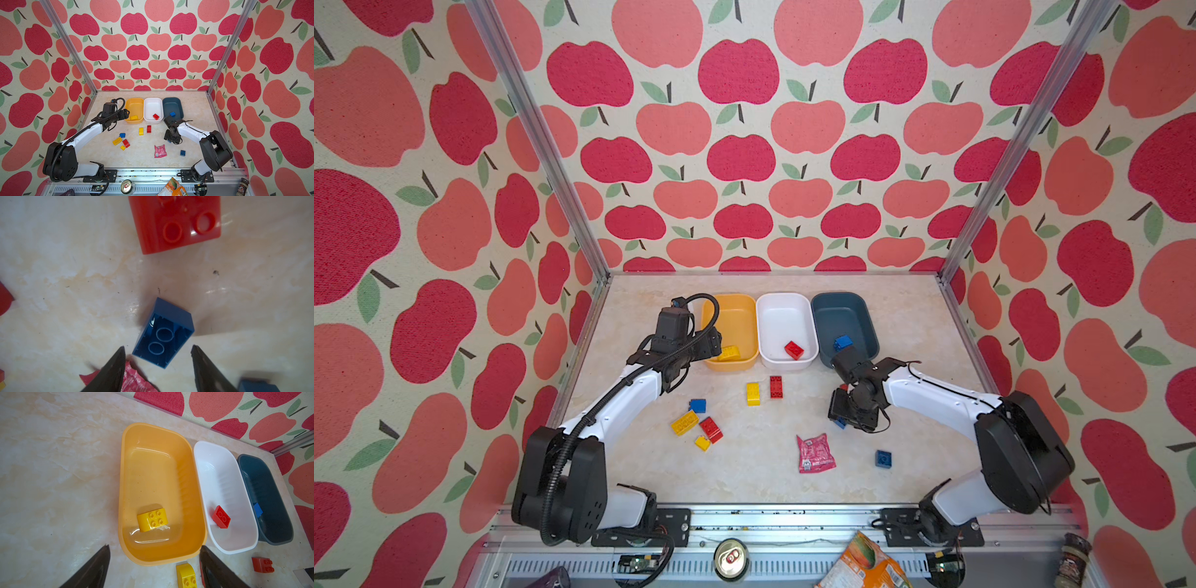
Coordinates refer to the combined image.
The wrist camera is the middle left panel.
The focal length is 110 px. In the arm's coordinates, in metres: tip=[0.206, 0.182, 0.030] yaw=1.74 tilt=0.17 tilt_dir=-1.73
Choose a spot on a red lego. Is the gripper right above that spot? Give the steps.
Red lego: pixel (176, 223)
Spot straight below the gripper: (157, 352)
Offset right in the image ≈ 0.010 m
Offset up in the image ≈ 0.091 m
Image right, in the arm's axes = (cos(yaw), sin(yaw)) = (cos(1.74), sin(1.74)) = (-0.168, 0.986)
Image up, in the arm's axes = (-sin(yaw), cos(yaw)) = (-0.986, -0.168)
Move = offset right × image right + offset up × image up = 0.010 × (-0.168, 0.986) + 0.091 × (-0.986, -0.168) = (-0.091, -0.005) m
Target = tip + move = (0.206, 0.182) + (-0.091, -0.005) = (0.115, 0.177) m
Distance to move = √((-0.091)² + (-0.005)²) = 0.091 m
Lined up (within 0.02 m)? 0.091 ≥ 0.02, so no
